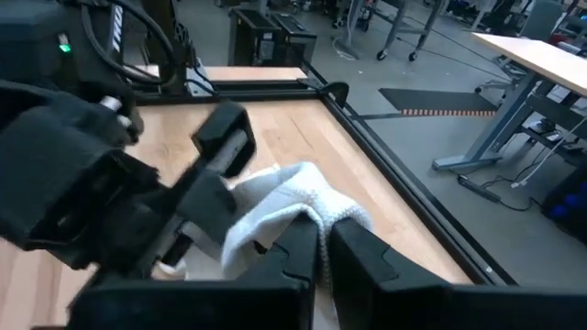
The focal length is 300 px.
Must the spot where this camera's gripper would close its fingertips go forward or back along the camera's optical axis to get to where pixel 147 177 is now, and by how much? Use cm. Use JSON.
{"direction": "forward", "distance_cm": 5.9}

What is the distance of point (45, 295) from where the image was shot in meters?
0.328

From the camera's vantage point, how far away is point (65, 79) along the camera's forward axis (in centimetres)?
16.5

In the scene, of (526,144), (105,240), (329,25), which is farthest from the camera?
(329,25)

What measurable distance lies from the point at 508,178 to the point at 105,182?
9.411 feet

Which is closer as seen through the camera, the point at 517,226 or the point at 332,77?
the point at 517,226

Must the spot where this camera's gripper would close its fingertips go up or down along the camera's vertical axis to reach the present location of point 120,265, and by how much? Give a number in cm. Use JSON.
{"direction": "down", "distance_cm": 3.3}

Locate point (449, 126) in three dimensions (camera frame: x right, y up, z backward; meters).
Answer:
(1.511, 0.402, -2.870)

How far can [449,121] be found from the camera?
2937mm

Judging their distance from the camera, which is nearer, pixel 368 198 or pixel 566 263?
pixel 368 198

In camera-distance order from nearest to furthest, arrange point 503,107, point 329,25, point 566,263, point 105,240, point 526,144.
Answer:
point 105,240 < point 566,263 < point 503,107 < point 526,144 < point 329,25

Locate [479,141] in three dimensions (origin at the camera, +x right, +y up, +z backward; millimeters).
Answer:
(1472, 205, -2347)

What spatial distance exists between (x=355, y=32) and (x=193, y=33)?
253.4cm

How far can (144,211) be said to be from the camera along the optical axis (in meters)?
0.160

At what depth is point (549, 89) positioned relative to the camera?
213.0 cm

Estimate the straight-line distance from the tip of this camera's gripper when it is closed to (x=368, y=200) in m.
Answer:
0.459

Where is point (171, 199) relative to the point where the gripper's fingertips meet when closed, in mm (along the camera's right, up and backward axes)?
(-81, 0, -60)

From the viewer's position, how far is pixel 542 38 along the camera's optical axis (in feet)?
11.027

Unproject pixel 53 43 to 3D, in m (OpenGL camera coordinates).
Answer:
(-0.125, 0.064, -0.152)

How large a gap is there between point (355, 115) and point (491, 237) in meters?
1.417

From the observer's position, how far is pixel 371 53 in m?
4.001

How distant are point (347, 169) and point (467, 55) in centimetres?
516.4

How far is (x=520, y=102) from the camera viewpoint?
210.8cm

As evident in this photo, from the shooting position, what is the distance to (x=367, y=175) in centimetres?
60.4

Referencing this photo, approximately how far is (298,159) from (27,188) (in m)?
0.496

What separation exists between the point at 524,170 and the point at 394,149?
3.850ft

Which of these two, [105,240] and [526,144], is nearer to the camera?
[105,240]
